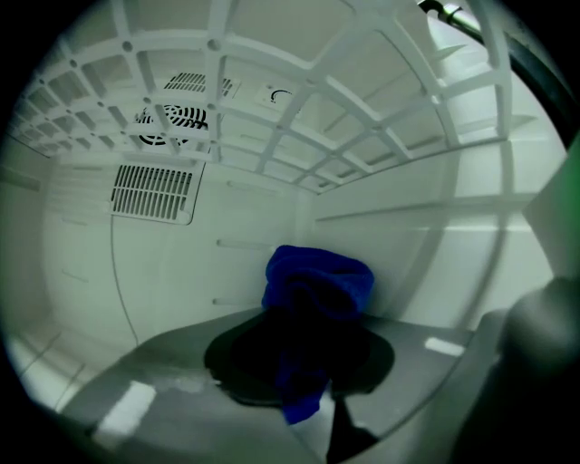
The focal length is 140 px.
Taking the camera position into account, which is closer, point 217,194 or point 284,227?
point 217,194

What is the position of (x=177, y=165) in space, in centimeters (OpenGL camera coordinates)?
(-11.6, 7.0, -10.1)

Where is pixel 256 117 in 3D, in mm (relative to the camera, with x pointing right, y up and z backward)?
(-18, 55, -50)

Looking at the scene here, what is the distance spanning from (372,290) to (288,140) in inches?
7.01

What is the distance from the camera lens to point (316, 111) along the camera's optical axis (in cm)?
16.3

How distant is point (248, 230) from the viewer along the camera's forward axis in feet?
0.44

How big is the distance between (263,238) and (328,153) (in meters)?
0.10

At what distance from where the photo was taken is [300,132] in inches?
2.70

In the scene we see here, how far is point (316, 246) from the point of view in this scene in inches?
5.44

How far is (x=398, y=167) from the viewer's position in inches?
2.74

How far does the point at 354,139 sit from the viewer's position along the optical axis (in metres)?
0.07

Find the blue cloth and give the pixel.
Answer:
(317,286)

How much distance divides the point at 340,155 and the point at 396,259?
0.270 ft

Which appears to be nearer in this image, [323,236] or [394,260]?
[394,260]

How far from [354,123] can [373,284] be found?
0.14 metres

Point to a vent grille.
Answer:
(152, 191)

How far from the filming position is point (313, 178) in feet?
0.48

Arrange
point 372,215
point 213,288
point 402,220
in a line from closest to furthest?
point 402,220
point 372,215
point 213,288

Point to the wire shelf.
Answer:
(299, 119)

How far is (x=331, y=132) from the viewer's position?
13.5 centimetres
